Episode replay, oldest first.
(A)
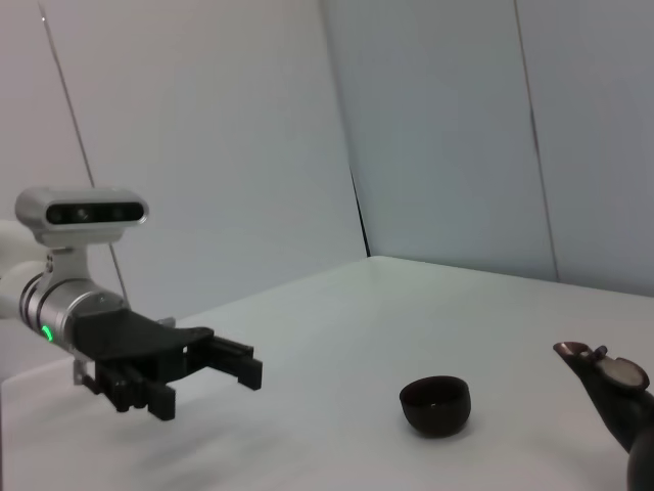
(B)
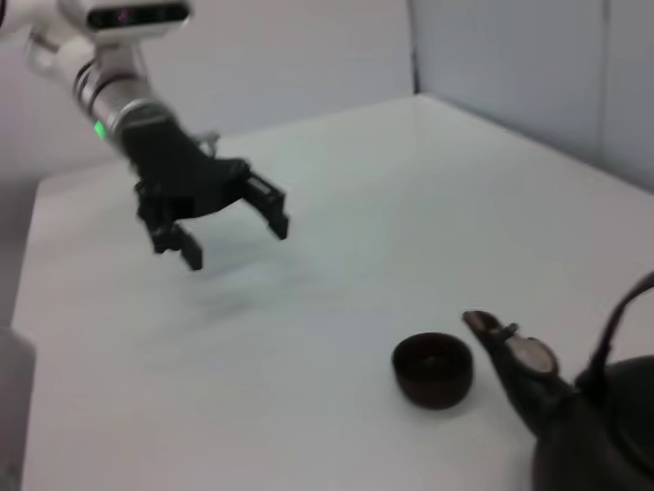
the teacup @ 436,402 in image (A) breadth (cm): 4.9
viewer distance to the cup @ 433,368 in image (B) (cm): 41.3
